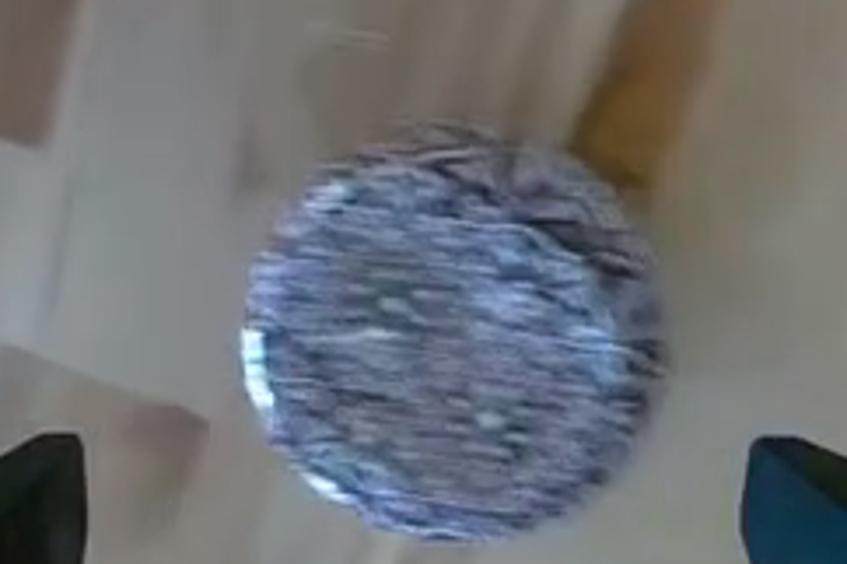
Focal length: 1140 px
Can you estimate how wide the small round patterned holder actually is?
about 0.062 metres
